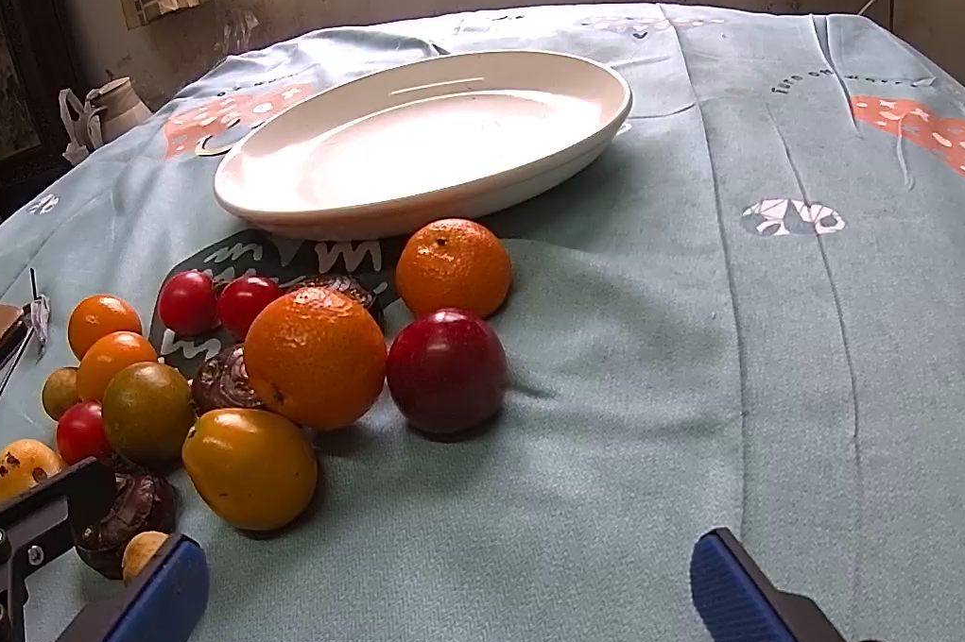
<question>Is the biggest orange @ column 315, row 353 more than 0.026 metres in width? Write 1 for yes and 0 for no.</question>
<answer>1</answer>
<question>Need the closer of the biggest orange @ column 315, row 353 and the white plate to the camera. Tell me briefly.</question>
<answer>The biggest orange is closer.</answer>
